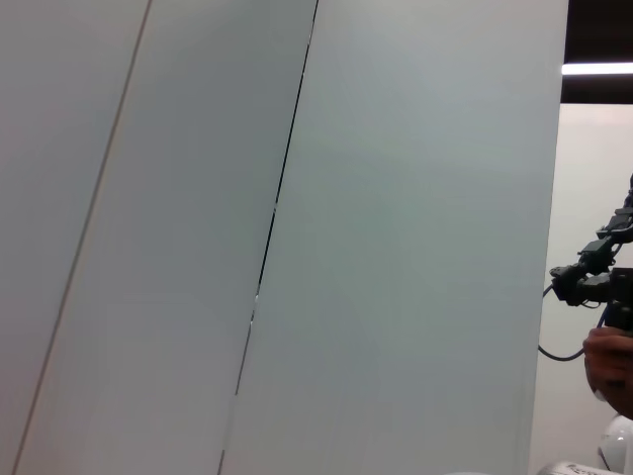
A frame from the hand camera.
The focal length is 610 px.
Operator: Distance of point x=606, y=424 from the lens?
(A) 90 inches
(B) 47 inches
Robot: (A) 90 inches
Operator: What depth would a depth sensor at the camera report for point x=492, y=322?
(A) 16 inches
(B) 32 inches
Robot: (B) 32 inches
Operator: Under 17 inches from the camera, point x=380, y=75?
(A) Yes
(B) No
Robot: (B) No
